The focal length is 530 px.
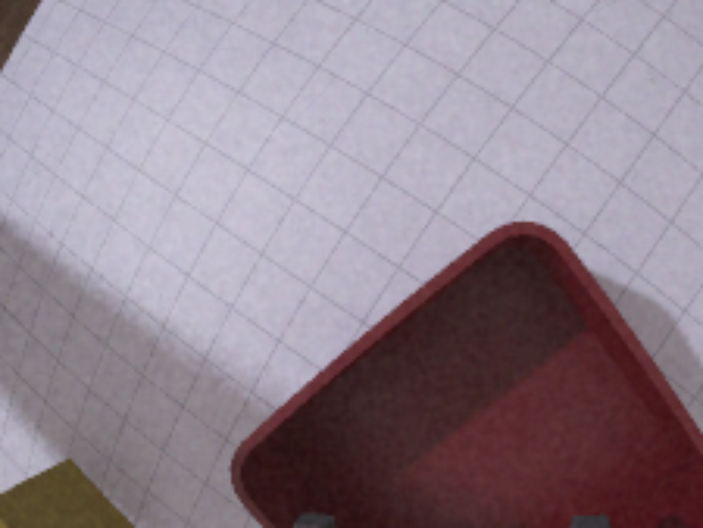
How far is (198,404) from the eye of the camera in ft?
0.74

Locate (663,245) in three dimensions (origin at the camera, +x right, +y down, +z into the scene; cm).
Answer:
(11.8, -1.2, 18.1)

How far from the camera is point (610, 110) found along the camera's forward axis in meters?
0.19

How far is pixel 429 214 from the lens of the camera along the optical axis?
20.3cm

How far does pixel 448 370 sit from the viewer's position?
0.644ft

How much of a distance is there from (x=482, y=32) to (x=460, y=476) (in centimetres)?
18.0

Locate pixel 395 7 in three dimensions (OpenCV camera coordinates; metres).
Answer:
(0.012, -0.109, 0.210)

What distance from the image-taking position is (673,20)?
0.18 meters

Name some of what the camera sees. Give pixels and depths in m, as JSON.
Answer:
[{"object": "bin", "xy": [485, 457], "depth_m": 0.192}]

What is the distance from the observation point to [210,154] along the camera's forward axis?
22.6cm

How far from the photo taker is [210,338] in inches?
8.81

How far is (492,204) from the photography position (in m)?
0.20

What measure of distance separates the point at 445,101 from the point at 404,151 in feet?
0.08
